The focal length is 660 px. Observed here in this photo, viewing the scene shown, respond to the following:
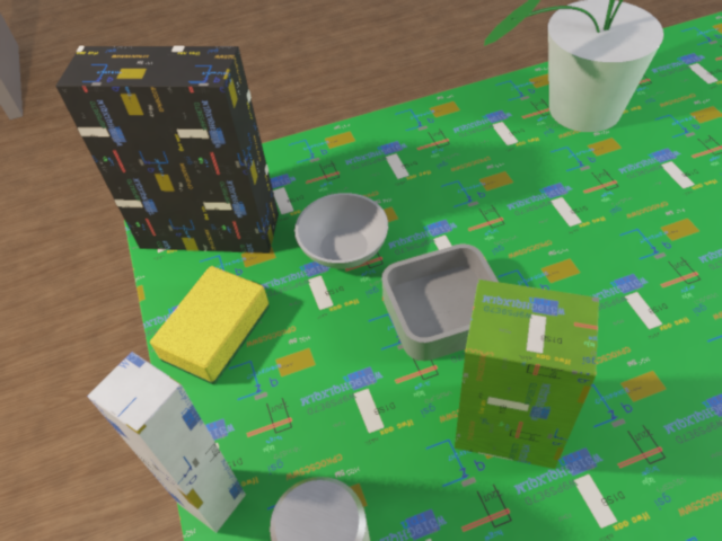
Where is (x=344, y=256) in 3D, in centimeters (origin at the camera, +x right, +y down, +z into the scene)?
(-1.9, -1.6, 74.9)

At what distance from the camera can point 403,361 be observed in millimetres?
665

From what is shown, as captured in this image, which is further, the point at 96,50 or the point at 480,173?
the point at 480,173

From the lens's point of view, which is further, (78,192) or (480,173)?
(78,192)

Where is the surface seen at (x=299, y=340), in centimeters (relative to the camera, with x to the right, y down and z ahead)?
(-6.4, 7.3, 68.8)

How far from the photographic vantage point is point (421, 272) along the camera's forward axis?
0.72 meters

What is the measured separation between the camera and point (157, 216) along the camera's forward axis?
731mm

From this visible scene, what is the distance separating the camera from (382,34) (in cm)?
249.9

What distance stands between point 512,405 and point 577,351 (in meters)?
0.08

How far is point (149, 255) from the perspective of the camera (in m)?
0.77

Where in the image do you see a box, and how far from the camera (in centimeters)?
(169, 438), 44.5 centimeters

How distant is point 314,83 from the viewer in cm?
233.8

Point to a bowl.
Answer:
(342, 230)

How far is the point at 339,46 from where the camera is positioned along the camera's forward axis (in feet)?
8.10

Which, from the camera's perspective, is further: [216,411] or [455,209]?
[455,209]

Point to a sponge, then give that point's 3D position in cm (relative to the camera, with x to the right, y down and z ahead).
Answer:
(211, 325), at (-15.0, 5.5, 66.2)

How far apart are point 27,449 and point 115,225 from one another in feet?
2.29

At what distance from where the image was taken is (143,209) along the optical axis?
0.72 meters

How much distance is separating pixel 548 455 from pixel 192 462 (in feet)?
0.98

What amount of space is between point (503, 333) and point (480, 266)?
229 mm
